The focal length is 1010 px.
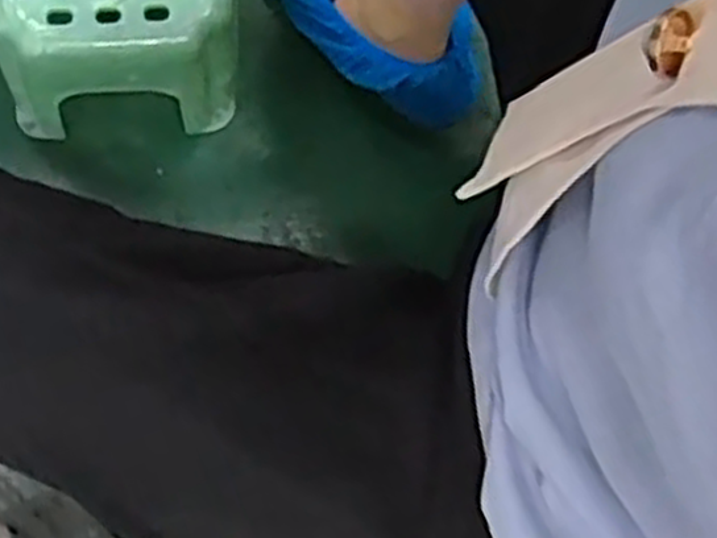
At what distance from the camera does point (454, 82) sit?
33.65 inches

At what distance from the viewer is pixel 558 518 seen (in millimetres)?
444

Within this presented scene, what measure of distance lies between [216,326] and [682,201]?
0.214m

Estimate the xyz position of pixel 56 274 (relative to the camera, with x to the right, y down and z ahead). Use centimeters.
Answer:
(-11.9, 0.3, 38.5)

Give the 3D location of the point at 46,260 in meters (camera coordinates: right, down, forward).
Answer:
(-0.124, -0.003, 0.389)

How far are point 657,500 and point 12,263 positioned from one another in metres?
0.240

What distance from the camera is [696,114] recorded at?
0.998 feet

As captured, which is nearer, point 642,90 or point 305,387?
point 642,90

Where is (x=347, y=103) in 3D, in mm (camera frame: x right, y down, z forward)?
(-13, -152, 931)

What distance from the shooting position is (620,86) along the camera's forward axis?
0.369 meters

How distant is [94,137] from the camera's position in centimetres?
87.2

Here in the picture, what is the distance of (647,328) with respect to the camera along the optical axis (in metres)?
0.309

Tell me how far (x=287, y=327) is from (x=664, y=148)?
21.0 cm

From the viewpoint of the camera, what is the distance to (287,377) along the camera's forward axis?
18.29 inches

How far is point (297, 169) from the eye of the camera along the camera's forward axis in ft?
2.973

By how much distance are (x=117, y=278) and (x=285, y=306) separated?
101mm

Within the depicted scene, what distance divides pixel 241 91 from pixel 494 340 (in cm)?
48.6

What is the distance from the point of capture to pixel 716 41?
12.34 inches

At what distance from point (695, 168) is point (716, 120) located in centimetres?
1.5
